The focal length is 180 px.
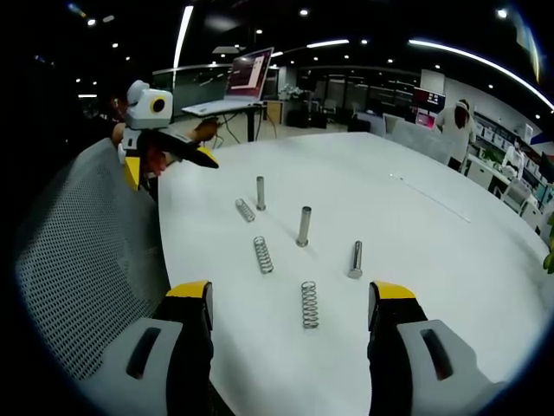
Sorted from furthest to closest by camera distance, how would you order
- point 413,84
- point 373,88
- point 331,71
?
point 331,71, point 373,88, point 413,84

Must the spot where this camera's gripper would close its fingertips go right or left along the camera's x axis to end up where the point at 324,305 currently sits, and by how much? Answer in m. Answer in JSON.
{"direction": "right", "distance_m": 0.039}

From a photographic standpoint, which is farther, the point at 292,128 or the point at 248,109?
the point at 292,128

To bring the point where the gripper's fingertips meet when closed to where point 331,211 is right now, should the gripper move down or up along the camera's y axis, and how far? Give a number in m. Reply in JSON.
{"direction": "up", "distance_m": 0.051}

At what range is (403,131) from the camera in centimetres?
102.0

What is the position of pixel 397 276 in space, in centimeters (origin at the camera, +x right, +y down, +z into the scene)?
(15.1, 9.5, 19.6)

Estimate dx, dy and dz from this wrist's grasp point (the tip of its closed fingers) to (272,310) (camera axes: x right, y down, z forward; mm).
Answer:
(-16, 47, 42)

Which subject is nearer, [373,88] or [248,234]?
[248,234]

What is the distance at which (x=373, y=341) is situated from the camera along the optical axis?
0.172 ft

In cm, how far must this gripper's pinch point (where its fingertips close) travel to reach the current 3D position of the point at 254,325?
7.1

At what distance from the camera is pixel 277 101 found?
4.468 metres

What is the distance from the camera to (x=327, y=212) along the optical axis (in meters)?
0.315

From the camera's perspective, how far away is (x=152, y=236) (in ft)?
0.826

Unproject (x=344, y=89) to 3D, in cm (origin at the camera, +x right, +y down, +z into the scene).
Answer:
(166.9, -321.9, 417.6)

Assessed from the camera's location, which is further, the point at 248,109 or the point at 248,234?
the point at 248,109

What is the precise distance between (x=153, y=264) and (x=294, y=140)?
67.8 cm

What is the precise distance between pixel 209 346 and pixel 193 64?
6112 millimetres

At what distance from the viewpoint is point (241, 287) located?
0.190 meters

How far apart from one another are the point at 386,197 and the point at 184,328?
430 millimetres

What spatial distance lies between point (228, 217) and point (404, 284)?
0.284 meters

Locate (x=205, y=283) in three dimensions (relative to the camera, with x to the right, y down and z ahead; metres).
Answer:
(-0.042, 0.041, 0.085)

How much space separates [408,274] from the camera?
19.8 centimetres

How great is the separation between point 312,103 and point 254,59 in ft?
15.063

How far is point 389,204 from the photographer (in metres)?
0.345

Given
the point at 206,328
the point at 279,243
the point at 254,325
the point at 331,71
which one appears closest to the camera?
the point at 206,328

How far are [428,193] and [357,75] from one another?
206.34 inches

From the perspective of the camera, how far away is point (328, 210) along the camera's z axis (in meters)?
0.324
